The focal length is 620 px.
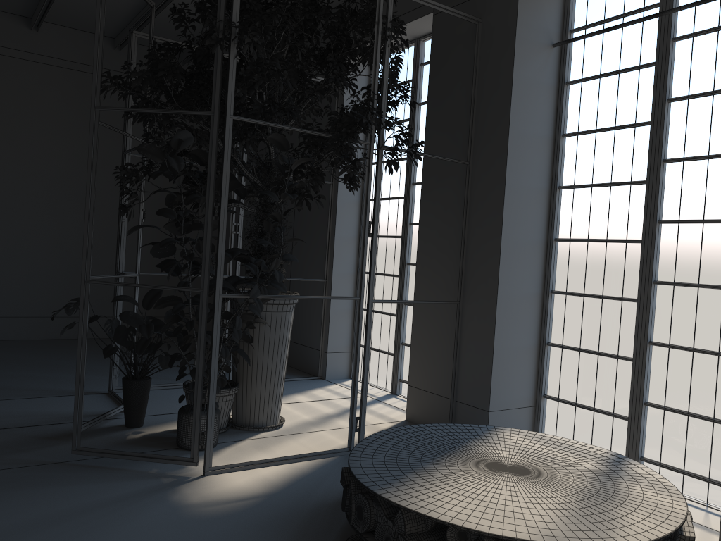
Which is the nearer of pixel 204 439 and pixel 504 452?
pixel 504 452

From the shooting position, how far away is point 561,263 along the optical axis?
196 inches

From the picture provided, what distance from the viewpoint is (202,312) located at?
388 centimetres

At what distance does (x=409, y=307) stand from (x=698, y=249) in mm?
3025

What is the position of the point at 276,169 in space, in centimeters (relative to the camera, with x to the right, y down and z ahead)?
(-67, -80, 494)

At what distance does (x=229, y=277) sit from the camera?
194 inches

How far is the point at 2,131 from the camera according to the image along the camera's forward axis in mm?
8245

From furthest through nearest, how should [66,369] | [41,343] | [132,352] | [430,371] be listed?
[41,343] → [66,369] → [430,371] → [132,352]

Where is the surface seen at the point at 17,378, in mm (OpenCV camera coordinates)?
(-3416, 1076, 6214)

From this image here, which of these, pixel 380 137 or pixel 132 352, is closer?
pixel 380 137

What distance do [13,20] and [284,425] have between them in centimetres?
679

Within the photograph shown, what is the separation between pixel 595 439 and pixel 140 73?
4.17 meters

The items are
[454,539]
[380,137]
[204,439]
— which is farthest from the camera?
[380,137]

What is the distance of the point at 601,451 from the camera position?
3.72 meters

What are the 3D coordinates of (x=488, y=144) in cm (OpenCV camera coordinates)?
(101, -99, 491)

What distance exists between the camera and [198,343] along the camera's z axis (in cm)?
390

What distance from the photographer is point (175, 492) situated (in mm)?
3631

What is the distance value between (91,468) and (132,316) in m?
0.98

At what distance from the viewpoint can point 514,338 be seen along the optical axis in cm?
491

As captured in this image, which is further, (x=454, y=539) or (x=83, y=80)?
(x=83, y=80)

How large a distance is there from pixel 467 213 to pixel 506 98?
932mm

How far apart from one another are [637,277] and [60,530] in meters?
3.91

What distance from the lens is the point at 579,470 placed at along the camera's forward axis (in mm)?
3330
